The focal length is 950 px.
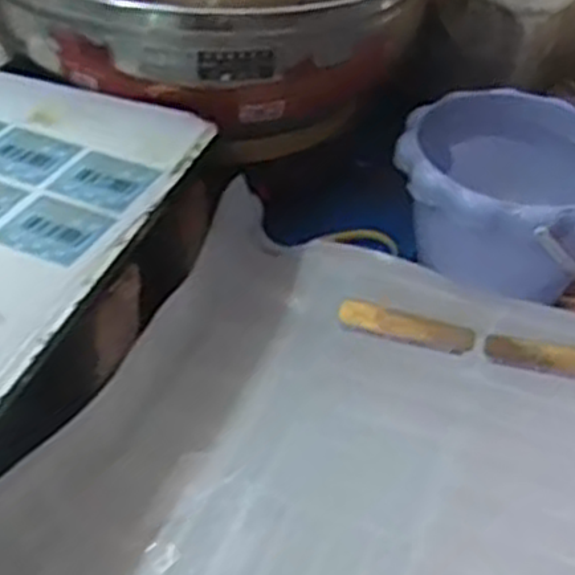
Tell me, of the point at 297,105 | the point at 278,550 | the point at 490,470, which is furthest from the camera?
the point at 297,105

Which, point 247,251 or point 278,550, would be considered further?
point 247,251

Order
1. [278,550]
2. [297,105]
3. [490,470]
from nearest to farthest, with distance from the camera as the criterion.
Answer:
1. [278,550]
2. [490,470]
3. [297,105]

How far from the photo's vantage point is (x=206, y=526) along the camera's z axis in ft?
1.679

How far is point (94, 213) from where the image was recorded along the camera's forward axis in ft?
1.653

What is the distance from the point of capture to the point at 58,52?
1.923 feet

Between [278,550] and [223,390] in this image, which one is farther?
[223,390]

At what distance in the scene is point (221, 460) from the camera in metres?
0.550

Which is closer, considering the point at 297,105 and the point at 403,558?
the point at 403,558

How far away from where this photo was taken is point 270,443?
1.832 feet

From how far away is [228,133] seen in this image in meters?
0.605

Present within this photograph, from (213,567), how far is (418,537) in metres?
0.112

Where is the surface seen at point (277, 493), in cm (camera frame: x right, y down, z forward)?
(-0.5, 11.5, 53.0)

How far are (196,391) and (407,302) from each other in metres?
0.160

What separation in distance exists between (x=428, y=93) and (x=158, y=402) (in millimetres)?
409

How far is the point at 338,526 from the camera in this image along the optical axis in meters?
0.516

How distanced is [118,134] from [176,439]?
0.178 metres

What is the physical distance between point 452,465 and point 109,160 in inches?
10.30

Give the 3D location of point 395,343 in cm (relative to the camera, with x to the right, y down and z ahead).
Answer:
(7.2, 3.7, 62.6)

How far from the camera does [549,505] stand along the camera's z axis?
535mm

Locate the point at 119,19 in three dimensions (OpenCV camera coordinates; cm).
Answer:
(-9.4, -15.3, 55.9)

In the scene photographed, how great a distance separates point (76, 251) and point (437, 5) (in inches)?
16.81

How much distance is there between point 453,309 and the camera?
2.092ft
